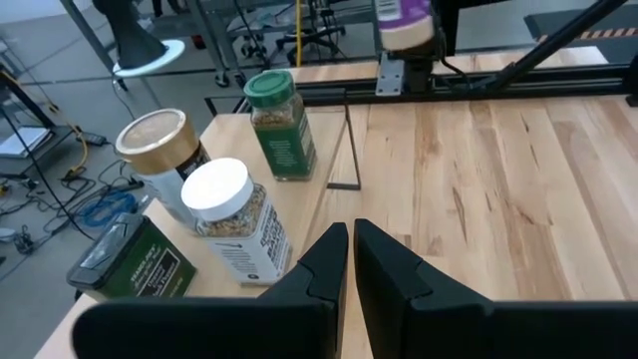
I want the one farther from the camera, the spot at x=545, y=99 or the spot at x=499, y=49. Answer: The spot at x=499, y=49.
In this picture, how far from the camera is the spot at x=6, y=180? Answer: 2.40 m.
I'd like the distance from the camera to the spot at x=450, y=130. Answer: 0.58 m.
